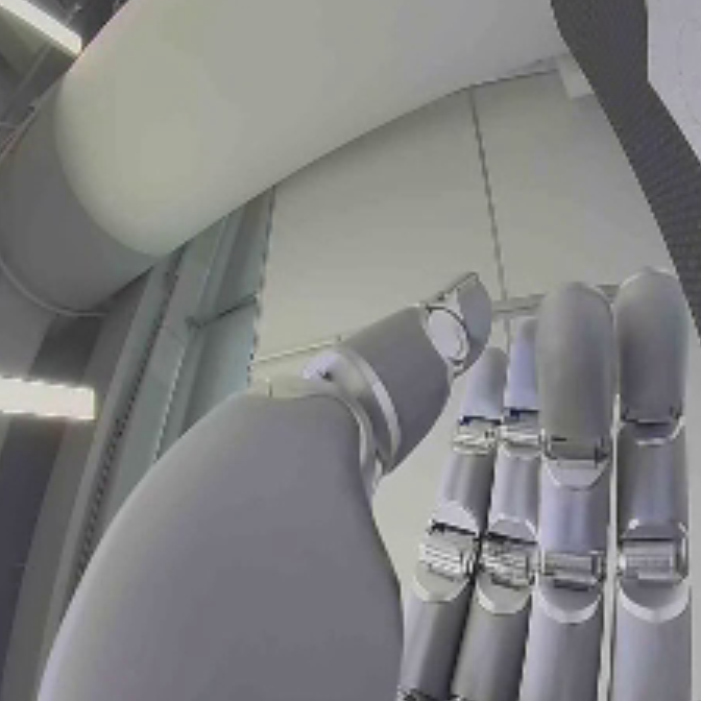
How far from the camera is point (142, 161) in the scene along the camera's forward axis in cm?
139.4

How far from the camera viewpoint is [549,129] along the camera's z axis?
135.9 cm

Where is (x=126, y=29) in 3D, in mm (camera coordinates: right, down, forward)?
(-710, -859, 1177)

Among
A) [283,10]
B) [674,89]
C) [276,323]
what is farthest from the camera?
[276,323]

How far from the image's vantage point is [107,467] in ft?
5.20

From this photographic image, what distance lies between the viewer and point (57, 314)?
175.2cm

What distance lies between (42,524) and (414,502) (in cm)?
138.9

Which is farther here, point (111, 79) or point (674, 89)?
point (111, 79)

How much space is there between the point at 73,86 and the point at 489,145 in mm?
1481

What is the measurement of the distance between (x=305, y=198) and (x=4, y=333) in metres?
1.34

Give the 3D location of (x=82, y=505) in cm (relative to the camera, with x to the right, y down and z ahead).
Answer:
(-96.4, 40.1, 130.8)

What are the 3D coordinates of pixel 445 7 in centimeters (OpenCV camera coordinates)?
(24.7, -76.4, 105.1)

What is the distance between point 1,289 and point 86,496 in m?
0.84

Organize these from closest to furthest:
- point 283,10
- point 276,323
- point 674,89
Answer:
point 674,89 < point 283,10 < point 276,323

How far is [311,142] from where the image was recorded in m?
1.43

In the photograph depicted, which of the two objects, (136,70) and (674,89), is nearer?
(674,89)

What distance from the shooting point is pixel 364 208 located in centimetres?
154.6

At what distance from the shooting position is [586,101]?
1.36 meters

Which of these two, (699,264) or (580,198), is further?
(580,198)

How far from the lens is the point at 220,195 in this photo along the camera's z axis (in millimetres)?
1581

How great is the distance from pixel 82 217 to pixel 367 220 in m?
1.10

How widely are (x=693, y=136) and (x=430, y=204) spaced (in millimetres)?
1195

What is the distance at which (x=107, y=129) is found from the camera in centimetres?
131.8
